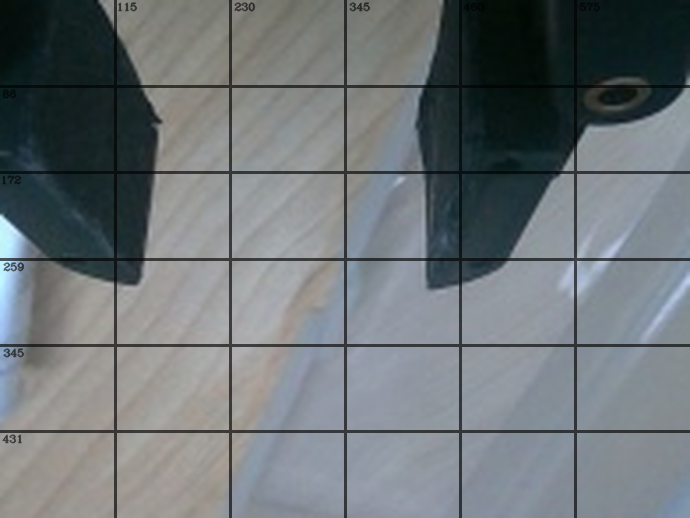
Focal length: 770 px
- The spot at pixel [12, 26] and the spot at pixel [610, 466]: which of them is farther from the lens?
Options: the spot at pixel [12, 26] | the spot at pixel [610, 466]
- the spot at pixel [610, 466]
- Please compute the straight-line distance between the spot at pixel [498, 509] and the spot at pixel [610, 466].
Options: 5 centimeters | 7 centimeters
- 7 centimeters
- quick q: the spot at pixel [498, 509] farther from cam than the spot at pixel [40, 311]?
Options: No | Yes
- Yes
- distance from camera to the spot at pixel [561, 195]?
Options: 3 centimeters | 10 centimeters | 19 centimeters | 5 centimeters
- 19 centimeters
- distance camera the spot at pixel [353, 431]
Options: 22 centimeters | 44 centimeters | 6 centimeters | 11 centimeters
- 22 centimeters
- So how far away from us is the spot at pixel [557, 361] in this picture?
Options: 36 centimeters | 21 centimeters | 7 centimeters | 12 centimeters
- 21 centimeters
